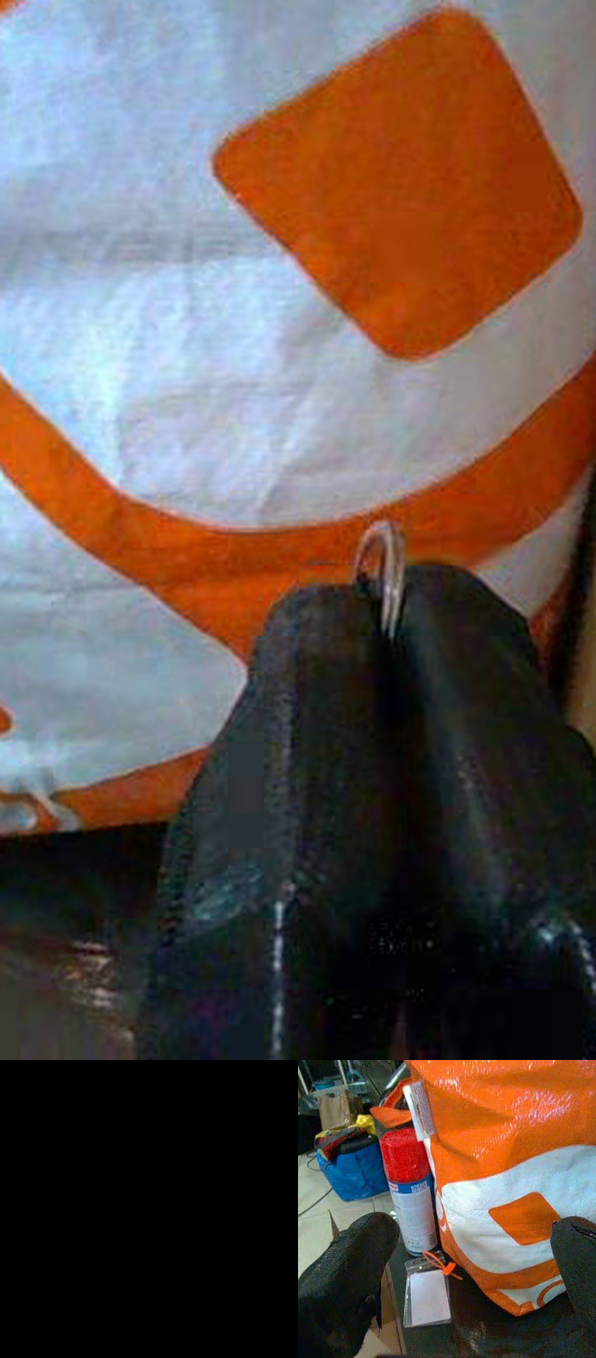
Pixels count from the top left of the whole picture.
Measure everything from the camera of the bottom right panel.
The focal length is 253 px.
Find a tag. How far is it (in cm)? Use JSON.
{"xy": [428, 1296], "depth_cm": 36.7}
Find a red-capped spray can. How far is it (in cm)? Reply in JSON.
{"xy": [410, 1194], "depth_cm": 33.8}
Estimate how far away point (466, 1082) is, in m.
0.191
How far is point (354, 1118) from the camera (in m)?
1.406
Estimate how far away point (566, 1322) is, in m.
0.328
